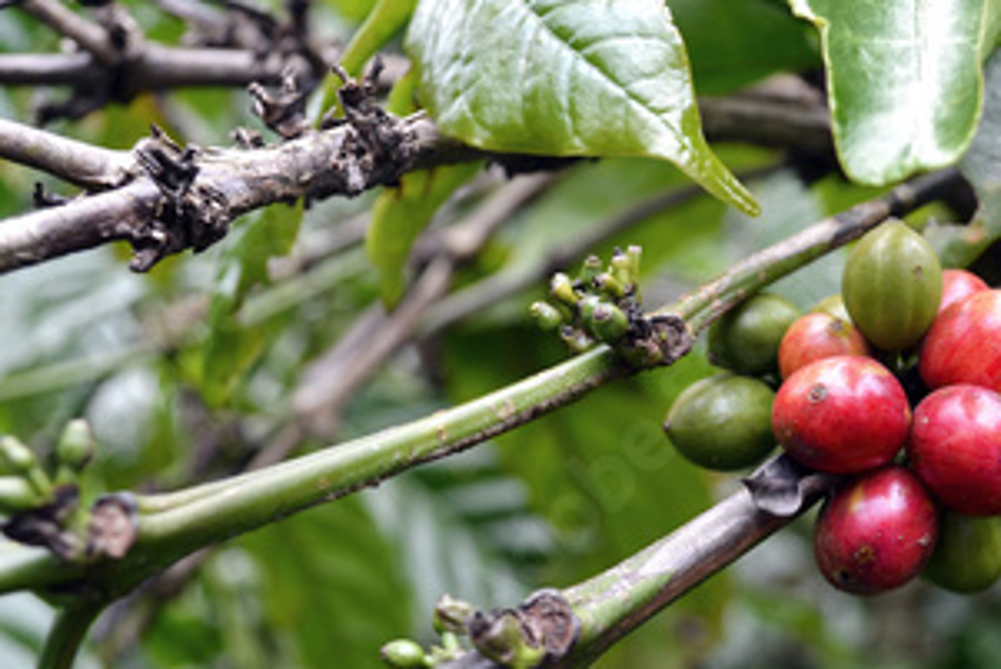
The coffee cherry cluster lies at roughly 19.2 centimeters from the camera.
The real-world width of the green coffee cherry at pixel (892,287) is close to 1.0 centimeters.
